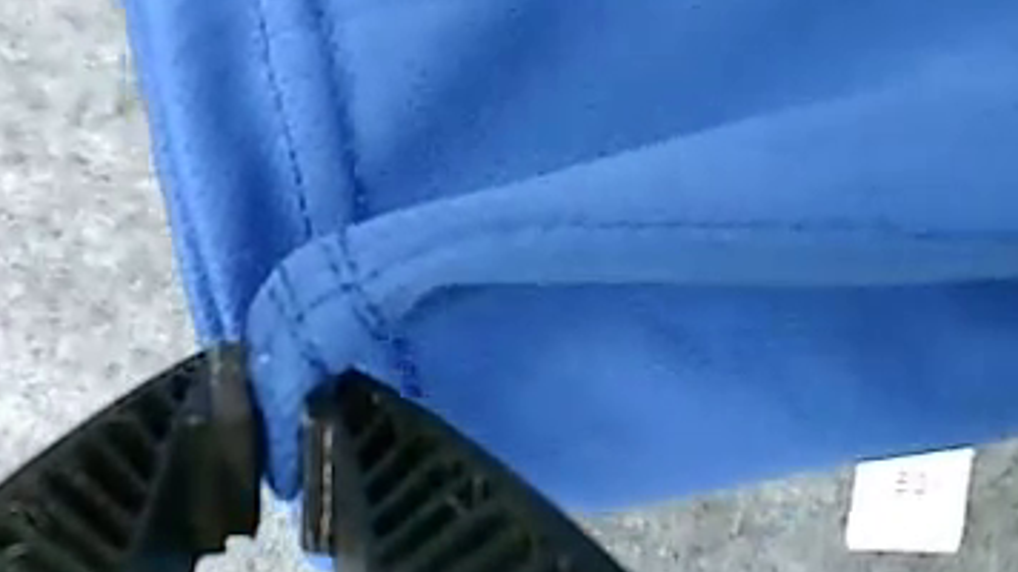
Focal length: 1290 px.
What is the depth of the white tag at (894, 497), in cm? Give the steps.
Actual size ≈ 1.4 cm
Edge pixels: (849, 496), (966, 501)
Apparent size = √((966 - 849)² + (501 - 496)²) = 117 px
Depth = focal length · actual size / apparent size = 1290 · 1.4 / 117 = 15.4 cm
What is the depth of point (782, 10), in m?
0.140
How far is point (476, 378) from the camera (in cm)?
14.7
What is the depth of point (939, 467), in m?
0.160
